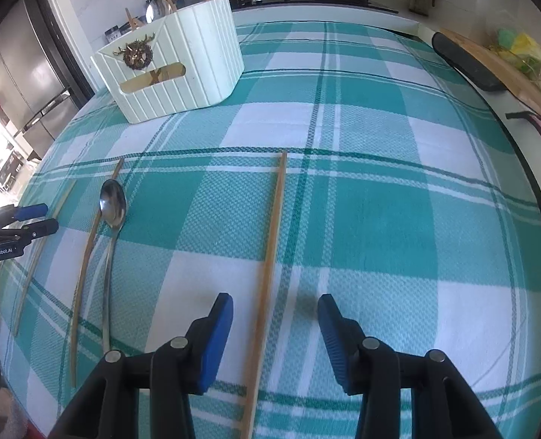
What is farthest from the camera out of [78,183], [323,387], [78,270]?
[78,183]

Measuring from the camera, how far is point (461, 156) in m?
0.161

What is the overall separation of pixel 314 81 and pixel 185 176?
19.0 centimetres

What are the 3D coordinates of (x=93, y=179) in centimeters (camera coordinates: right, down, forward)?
(-21.5, -5.4, 21.7)

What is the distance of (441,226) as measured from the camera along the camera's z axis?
0.131 meters

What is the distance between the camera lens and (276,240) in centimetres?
14.4

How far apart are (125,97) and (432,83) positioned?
421mm

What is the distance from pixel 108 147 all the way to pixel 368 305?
340 millimetres

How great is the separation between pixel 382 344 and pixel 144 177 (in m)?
0.224

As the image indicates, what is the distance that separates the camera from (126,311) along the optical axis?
5.18 inches

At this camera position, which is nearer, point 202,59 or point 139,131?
point 202,59

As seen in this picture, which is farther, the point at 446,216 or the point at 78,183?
the point at 78,183

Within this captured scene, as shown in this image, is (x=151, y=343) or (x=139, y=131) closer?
(x=151, y=343)

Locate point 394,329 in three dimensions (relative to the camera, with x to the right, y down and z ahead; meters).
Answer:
(0.070, 0.061, 0.105)

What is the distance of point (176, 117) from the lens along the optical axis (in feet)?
0.796

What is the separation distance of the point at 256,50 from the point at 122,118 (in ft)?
0.833

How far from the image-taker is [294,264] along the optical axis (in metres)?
0.135

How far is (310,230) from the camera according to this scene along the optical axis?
0.475 feet

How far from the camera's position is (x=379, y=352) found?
0.065 metres

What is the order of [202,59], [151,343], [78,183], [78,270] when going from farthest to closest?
[78,183], [202,59], [78,270], [151,343]

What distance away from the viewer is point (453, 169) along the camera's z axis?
6.08 inches

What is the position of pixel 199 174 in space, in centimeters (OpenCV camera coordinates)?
(-5.9, -3.8, 18.4)

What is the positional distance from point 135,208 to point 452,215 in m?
0.257
